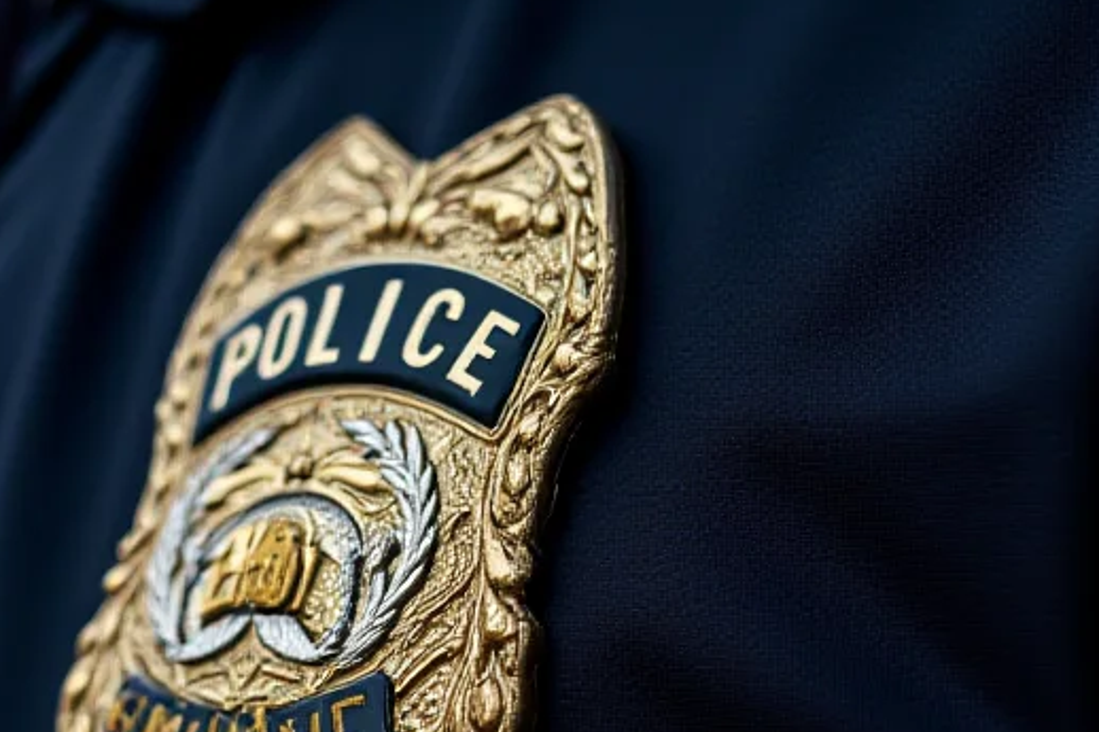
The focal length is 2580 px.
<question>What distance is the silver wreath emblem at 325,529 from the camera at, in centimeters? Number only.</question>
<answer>23.6</answer>
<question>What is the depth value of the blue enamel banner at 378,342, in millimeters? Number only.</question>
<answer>241</answer>
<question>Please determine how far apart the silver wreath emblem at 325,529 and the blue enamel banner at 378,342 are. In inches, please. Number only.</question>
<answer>0.7</answer>
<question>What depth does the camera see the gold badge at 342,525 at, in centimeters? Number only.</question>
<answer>23.6</answer>
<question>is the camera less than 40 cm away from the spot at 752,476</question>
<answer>Yes.</answer>
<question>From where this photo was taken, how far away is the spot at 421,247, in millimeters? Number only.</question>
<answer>245</answer>
